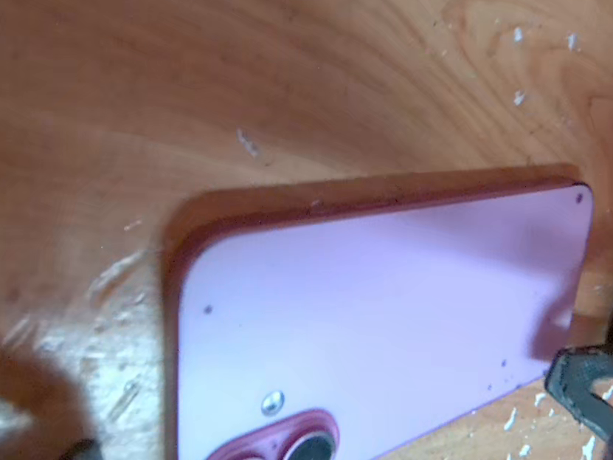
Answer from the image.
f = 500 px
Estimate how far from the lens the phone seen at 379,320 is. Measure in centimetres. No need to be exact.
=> ~13 cm.
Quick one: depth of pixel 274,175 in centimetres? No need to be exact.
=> ~11 cm.
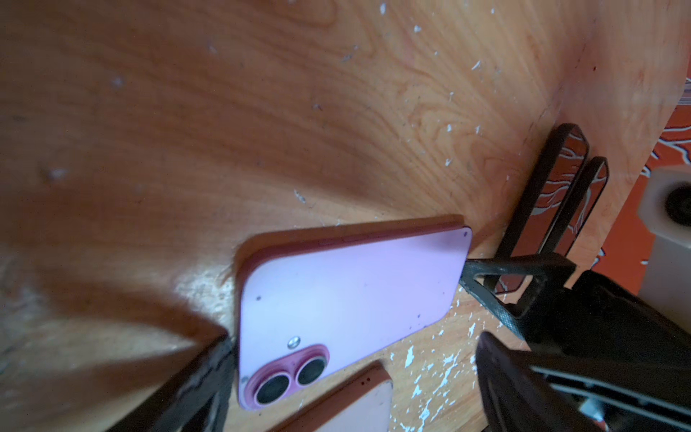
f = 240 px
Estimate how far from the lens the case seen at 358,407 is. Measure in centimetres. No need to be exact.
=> ~15 cm.
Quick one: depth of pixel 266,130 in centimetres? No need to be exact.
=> ~8 cm.
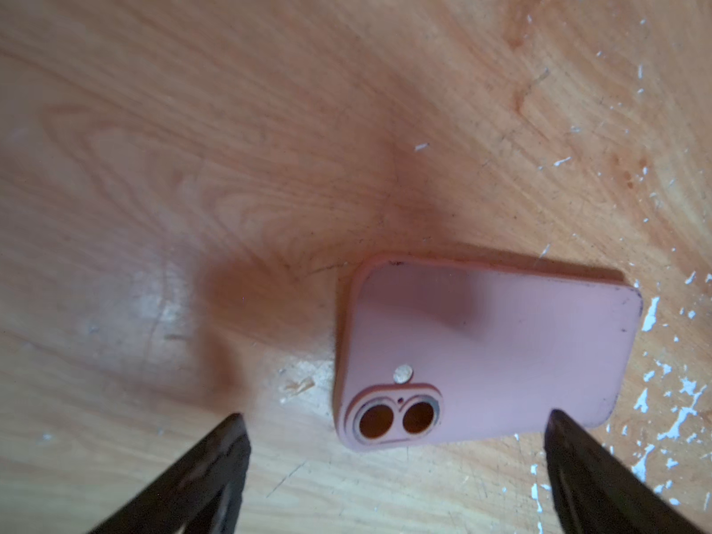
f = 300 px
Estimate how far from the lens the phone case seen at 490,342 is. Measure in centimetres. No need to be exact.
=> ~12 cm.
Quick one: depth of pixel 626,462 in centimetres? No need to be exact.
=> ~18 cm.
